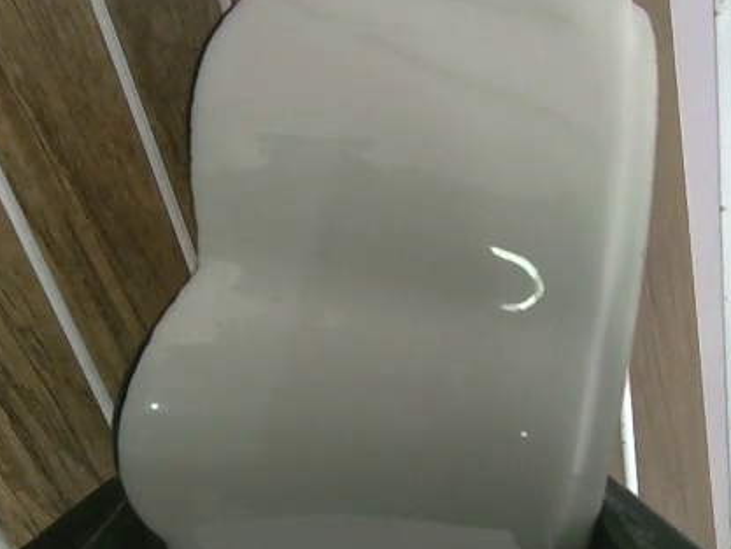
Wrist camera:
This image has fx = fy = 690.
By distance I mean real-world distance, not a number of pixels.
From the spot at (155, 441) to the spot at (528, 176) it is 2 inches.
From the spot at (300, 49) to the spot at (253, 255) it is 1 inch.
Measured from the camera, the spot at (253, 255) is 3 inches away.
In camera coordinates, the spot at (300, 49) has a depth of 3 inches.
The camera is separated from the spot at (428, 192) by 3 inches.
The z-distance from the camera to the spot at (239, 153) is 3 inches.
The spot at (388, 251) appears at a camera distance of 3 inches.
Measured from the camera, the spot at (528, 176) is 3 inches away.
